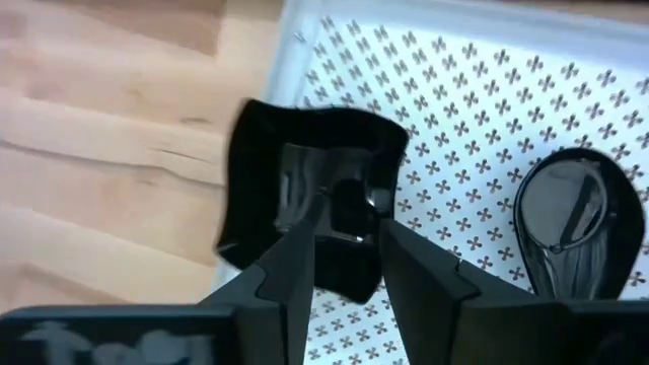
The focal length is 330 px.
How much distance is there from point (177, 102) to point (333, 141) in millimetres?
119

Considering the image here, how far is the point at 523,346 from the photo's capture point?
0.141 ft

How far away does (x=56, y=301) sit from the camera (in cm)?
26.1

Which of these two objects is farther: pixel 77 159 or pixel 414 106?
pixel 77 159

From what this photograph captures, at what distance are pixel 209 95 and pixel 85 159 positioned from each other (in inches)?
4.61

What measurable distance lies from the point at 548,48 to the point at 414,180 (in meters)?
0.092

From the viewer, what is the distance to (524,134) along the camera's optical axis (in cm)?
16.7

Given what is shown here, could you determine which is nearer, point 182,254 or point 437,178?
point 437,178

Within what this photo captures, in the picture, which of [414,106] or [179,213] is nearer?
[414,106]

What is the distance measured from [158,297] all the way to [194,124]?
4.94 inches

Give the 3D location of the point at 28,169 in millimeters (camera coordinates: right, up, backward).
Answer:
(-239, 9, -266)

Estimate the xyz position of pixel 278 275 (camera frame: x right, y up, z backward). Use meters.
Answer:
(-0.009, -0.019, -0.068)

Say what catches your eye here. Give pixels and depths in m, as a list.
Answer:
- teardrop plate (570, 219): 0.151 m
- square mini plate (315, 207): 0.184 m

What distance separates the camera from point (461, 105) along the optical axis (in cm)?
17.5

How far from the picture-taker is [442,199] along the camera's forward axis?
179mm

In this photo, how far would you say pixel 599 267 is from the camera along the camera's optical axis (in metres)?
0.145

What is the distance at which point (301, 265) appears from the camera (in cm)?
7.5

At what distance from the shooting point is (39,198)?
264 millimetres
